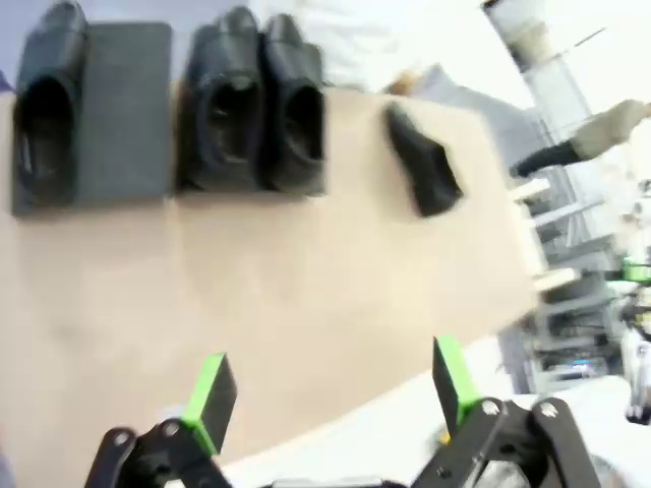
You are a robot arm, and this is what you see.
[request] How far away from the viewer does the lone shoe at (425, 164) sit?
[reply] Seen from the camera, the lone shoe at (425, 164) lies at a depth of 68 cm.
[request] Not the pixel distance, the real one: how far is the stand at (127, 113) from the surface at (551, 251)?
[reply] The straight-line distance between the stand at (127, 113) and the surface at (551, 251) is 315 cm.
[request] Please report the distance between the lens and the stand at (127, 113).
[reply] Seen from the camera, the stand at (127, 113) lies at a depth of 39 cm.
